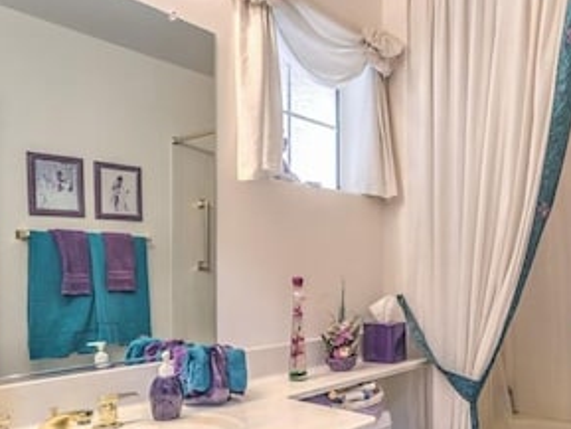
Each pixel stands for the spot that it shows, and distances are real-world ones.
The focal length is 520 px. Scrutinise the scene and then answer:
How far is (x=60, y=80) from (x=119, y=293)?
1.70 feet

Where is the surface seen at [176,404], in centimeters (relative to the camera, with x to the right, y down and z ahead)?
(-25, 45, 124)

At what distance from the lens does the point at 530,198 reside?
1638mm

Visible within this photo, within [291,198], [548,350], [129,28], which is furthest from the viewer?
[548,350]

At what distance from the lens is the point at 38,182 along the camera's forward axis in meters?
1.32

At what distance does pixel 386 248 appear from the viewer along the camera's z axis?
2.12m

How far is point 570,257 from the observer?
2335 millimetres

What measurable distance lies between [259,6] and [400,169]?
30.4 inches

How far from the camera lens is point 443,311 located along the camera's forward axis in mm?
1829

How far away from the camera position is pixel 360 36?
2.04m

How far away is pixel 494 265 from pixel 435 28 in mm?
926

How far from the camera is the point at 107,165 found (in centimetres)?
143

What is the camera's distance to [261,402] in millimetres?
1358

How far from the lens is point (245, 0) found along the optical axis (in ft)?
5.64

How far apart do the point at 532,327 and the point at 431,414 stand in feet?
2.95

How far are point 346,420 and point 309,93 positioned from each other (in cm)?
125

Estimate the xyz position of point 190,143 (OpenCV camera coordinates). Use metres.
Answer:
(-0.25, -0.19, 1.58)

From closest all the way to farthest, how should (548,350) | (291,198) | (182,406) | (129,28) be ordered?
(182,406) < (129,28) < (291,198) < (548,350)

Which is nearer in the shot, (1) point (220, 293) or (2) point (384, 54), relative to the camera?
(1) point (220, 293)

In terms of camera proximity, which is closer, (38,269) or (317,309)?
(38,269)

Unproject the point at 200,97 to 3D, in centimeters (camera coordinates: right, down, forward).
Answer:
(-22, -32, 162)

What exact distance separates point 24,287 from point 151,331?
0.31 m
